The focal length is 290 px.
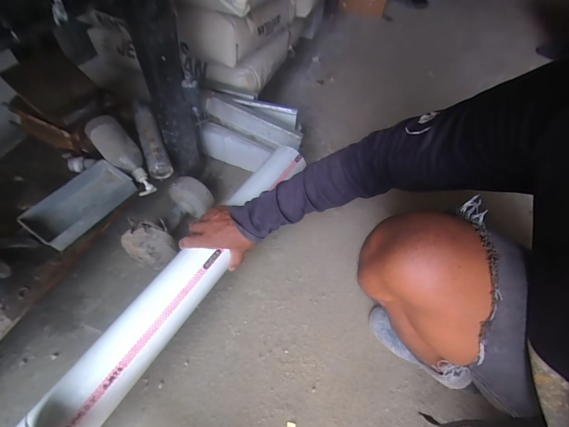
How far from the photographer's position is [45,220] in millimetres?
612

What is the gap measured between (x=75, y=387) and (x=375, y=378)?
0.518 meters

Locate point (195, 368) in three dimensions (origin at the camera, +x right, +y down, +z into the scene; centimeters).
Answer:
(-17.8, 30.8, 57.2)

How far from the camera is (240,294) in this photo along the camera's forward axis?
0.668 meters

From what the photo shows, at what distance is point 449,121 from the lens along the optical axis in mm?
307

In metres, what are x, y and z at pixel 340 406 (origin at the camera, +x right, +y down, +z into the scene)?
(0.107, 0.370, 0.551)

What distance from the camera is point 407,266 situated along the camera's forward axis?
0.267 m

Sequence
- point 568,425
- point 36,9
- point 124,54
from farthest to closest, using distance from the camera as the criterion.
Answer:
point 124,54 → point 36,9 → point 568,425

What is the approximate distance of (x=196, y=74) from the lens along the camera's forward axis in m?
0.873

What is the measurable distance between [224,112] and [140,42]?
0.304 meters

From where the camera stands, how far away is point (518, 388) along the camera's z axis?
311mm

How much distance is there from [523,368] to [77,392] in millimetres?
549

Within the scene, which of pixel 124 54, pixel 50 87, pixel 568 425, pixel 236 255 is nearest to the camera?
pixel 568 425

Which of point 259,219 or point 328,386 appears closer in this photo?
point 259,219

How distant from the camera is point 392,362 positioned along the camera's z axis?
1.975 feet

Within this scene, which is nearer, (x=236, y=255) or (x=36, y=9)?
(x=36, y=9)

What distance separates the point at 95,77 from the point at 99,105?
50.8 cm

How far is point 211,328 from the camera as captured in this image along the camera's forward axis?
621mm

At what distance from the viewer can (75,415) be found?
386 mm

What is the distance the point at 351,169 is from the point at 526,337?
27.2 centimetres

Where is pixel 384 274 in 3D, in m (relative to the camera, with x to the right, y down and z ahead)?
(0.097, 0.060, 0.281)

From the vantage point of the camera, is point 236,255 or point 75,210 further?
point 75,210

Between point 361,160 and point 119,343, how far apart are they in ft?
1.480
